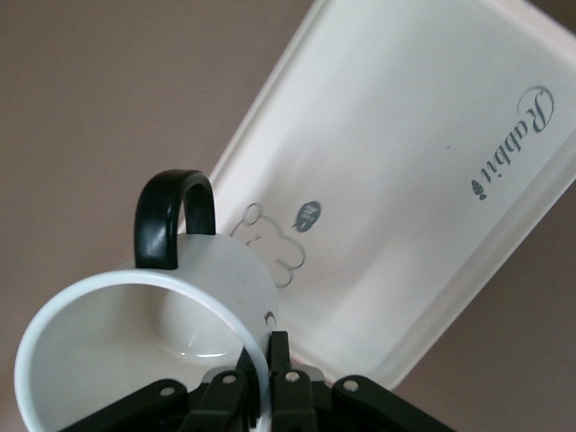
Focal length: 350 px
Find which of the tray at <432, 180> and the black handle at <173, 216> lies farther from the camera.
The tray.
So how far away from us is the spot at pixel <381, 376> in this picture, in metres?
0.294 m.
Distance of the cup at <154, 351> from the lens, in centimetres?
19.5 cm.
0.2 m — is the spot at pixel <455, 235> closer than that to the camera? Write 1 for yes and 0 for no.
0
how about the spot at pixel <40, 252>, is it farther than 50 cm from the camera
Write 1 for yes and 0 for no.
0
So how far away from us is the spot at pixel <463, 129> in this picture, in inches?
10.0 in.
